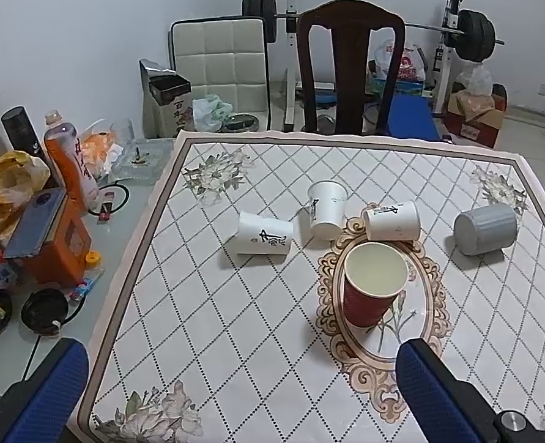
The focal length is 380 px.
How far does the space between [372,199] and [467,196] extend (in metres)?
0.228

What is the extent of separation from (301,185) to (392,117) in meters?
1.388

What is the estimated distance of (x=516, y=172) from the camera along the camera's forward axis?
0.814 meters

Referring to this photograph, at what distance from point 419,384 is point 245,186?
700 millimetres

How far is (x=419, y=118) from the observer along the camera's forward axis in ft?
6.349

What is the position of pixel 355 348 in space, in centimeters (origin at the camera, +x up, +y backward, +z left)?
(-18.4, -52.1, -12.3)

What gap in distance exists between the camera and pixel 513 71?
7.567 feet

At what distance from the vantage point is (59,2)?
27.32 inches

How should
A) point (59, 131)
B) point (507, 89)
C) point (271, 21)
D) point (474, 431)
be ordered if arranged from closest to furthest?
point (474, 431), point (59, 131), point (271, 21), point (507, 89)

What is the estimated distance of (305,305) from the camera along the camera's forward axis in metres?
0.577

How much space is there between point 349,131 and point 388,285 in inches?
45.37

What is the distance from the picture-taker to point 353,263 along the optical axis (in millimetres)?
496

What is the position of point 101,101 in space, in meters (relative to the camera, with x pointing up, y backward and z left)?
(0.357, -0.985, 0.495)

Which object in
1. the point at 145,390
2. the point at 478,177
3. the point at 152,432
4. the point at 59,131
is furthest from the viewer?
the point at 478,177

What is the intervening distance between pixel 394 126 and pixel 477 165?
110.0 centimetres

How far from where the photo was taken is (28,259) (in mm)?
533

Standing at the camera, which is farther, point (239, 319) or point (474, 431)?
point (239, 319)

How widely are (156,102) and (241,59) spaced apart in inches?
18.16

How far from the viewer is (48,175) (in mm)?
623

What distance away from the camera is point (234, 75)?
1.537 meters

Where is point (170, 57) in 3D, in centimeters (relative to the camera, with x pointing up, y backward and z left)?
(72.9, -150.5, 43.5)

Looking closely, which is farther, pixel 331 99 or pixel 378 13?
pixel 331 99

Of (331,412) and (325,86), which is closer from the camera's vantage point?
(331,412)
